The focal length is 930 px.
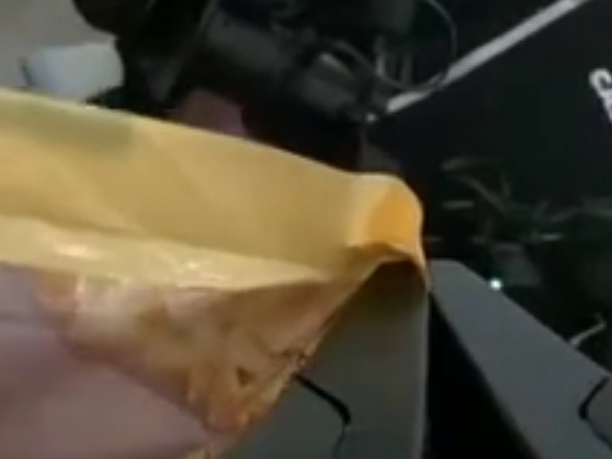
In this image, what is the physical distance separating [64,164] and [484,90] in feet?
2.050

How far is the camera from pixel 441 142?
2.235 ft

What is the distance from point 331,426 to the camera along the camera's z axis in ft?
0.226

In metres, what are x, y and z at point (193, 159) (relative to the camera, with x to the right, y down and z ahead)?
(-0.012, -0.008, 0.099)

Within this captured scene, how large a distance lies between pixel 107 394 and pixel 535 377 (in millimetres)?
47

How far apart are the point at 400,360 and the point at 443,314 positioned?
1.3cm

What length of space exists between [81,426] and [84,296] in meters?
0.014

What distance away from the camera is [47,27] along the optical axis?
3.193 m

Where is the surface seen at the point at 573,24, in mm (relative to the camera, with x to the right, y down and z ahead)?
(208, -160, 709)

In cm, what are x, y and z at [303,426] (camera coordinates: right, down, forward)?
(0.0, 1.4, 6.9)

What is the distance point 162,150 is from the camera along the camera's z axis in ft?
0.323

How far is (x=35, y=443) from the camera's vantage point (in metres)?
0.101

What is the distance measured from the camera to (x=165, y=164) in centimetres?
9.9

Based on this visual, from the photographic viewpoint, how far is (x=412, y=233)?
10.2 centimetres

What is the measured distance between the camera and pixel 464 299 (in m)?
0.095

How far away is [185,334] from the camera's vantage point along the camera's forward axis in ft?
0.331
